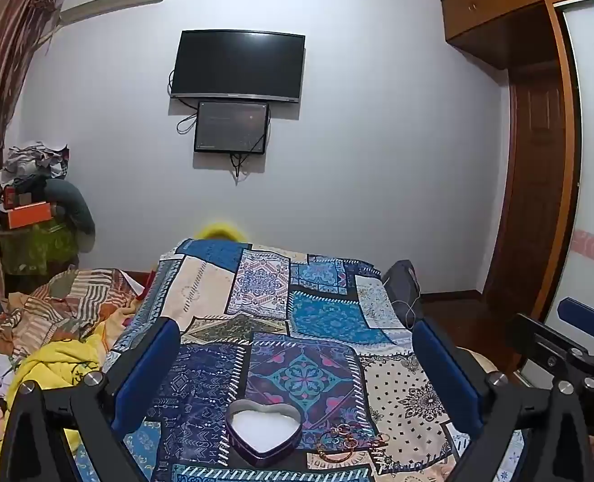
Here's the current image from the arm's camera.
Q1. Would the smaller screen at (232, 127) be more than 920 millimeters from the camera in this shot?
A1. yes

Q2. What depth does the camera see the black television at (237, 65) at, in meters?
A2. 1.306 meters

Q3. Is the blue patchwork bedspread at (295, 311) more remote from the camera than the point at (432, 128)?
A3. no

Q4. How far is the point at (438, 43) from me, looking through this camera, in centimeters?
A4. 146.5 centimeters

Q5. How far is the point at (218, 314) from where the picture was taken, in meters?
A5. 0.697 meters

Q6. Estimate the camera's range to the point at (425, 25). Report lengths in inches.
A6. 55.6 inches

